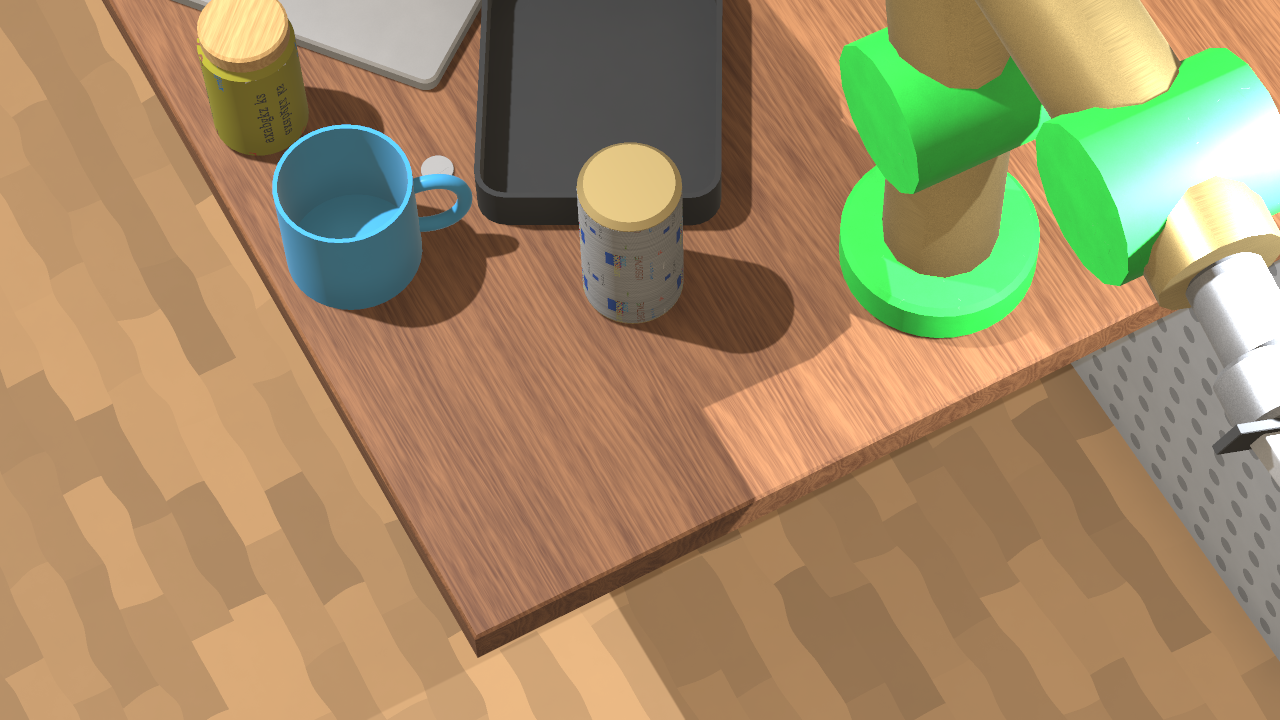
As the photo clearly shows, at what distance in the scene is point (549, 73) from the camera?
233.2 centimetres

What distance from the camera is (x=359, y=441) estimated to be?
2207 mm

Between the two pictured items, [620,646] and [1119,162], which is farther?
[620,646]

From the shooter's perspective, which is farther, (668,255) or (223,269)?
(223,269)

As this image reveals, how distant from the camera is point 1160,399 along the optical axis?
304.4cm

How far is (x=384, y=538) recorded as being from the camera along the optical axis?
3137 millimetres

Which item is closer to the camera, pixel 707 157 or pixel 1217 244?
pixel 1217 244

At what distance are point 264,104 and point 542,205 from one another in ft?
0.635

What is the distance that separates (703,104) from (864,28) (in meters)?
0.127

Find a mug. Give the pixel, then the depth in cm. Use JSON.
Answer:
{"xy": [355, 215], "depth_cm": 227.8}

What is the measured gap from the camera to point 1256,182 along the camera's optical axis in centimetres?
186.3

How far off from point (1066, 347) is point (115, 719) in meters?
1.159

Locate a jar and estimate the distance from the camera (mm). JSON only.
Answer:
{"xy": [252, 75], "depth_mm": 2224}

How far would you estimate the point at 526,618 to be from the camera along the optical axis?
2141mm

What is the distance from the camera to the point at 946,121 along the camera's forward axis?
6.681 feet

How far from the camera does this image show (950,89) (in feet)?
6.675

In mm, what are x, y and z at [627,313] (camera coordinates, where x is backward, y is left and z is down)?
(-2221, 8, -30)

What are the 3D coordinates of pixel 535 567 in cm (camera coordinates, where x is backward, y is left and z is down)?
(-215.1, 6.5, 13.0)

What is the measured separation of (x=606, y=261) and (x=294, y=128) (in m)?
0.259
